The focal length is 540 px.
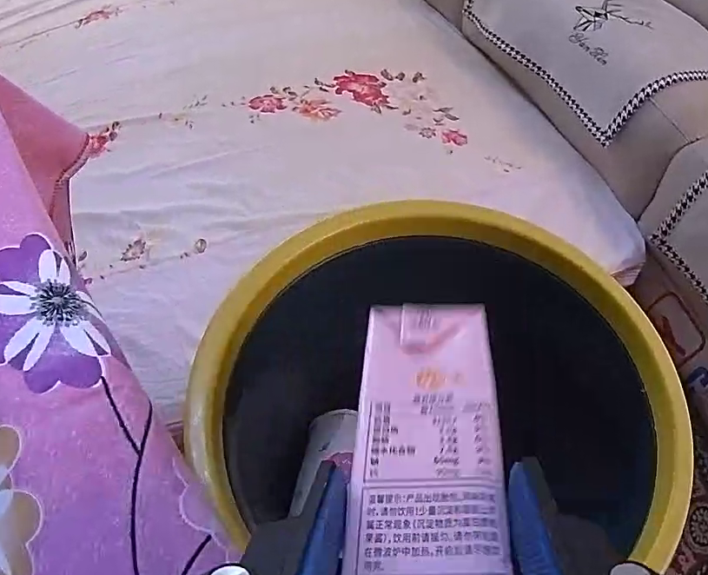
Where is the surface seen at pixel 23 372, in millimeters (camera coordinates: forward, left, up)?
(156, 114, -25)

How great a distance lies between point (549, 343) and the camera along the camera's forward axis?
29.6cm

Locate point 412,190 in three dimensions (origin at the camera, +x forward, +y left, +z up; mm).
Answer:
(944, -101, 174)

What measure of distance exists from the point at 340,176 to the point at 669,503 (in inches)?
32.55

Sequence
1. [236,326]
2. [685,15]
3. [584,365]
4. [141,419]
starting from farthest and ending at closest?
[685,15], [584,365], [236,326], [141,419]

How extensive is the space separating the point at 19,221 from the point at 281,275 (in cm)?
12.4

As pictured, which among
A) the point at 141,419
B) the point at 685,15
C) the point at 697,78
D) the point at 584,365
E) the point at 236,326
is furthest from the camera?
the point at 685,15

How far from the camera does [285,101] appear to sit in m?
1.077

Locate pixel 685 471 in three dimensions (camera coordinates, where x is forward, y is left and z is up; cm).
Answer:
(20.2, -15.2, -8.3)

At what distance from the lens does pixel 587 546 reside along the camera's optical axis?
0.249 feet

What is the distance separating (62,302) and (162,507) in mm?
85

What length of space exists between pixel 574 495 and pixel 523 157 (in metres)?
0.882

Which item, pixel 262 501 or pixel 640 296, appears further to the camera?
pixel 640 296

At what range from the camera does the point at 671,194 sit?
0.816 meters

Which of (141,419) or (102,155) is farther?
(102,155)

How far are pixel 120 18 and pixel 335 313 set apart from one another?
145.2cm

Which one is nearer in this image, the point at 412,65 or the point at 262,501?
the point at 262,501

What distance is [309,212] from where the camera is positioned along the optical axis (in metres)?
0.891

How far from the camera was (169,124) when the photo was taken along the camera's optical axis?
3.325ft

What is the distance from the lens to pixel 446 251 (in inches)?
11.25

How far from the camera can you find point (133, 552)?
0.134 meters

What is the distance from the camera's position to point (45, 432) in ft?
0.483

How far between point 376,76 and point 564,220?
539mm
